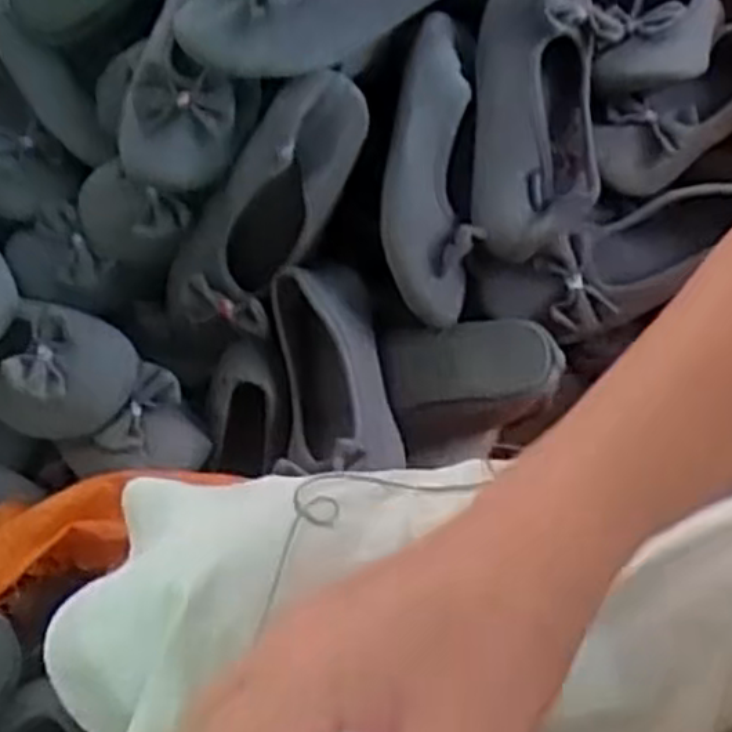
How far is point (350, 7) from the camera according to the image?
723 mm

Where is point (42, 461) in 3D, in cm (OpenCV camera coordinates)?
(-25.8, 7.6, 77.9)

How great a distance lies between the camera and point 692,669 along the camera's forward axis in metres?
0.38

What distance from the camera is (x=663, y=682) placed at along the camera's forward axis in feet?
1.25

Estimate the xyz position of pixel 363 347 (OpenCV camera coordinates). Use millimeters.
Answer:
(-2, -14, 727)

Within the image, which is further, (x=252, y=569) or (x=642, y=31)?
(x=642, y=31)

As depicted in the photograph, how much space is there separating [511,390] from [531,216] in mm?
129

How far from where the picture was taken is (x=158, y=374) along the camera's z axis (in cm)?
75.8

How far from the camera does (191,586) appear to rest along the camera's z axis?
384 mm

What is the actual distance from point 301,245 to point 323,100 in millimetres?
109

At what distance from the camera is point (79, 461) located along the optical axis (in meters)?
0.74

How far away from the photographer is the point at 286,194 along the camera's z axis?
2.326 feet

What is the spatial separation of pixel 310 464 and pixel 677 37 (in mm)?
446

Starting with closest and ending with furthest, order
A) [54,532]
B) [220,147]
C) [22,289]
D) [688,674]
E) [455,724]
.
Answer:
[455,724], [688,674], [54,532], [220,147], [22,289]

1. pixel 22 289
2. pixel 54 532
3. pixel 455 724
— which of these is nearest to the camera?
pixel 455 724

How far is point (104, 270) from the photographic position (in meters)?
0.78

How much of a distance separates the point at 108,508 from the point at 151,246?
0.22 m

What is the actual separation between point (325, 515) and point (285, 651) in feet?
0.44

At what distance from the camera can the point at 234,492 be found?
45.0 cm

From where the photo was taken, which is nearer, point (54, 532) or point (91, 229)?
point (54, 532)

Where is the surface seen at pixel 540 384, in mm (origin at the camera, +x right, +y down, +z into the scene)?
(123, 13, 706)

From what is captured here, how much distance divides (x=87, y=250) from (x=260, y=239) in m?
0.16
